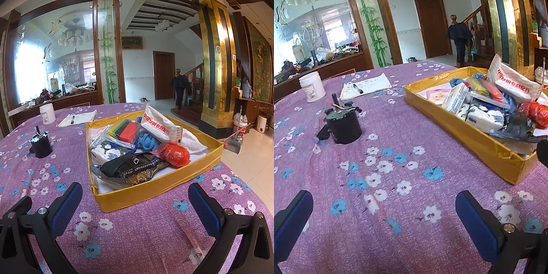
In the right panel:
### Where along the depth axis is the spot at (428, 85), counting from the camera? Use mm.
414 millimeters

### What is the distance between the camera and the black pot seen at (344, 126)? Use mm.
279 millimeters

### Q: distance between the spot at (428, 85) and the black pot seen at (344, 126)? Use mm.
236 millimeters

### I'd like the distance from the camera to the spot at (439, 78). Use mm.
422 millimeters

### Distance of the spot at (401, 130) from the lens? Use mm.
308 millimeters

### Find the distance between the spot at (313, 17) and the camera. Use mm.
984 millimeters

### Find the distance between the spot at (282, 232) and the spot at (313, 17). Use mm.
1579 millimeters

